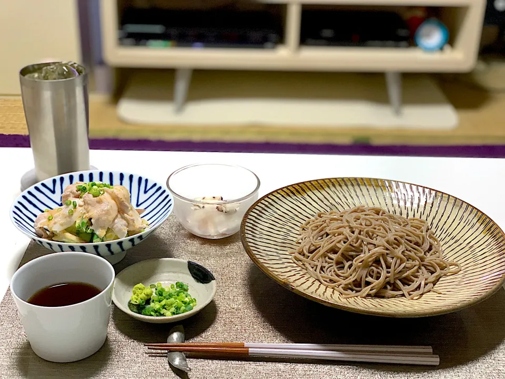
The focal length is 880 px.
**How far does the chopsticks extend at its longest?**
approx. 24.0 cm

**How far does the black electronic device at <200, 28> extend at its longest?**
approx. 34.9 cm

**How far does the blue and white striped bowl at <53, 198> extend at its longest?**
approx. 16.0 cm

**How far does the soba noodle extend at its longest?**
approx. 15.0 cm

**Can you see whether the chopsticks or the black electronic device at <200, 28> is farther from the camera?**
the black electronic device

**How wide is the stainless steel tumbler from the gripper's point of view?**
approx. 6.6 cm

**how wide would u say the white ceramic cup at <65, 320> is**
approx. 8.7 cm

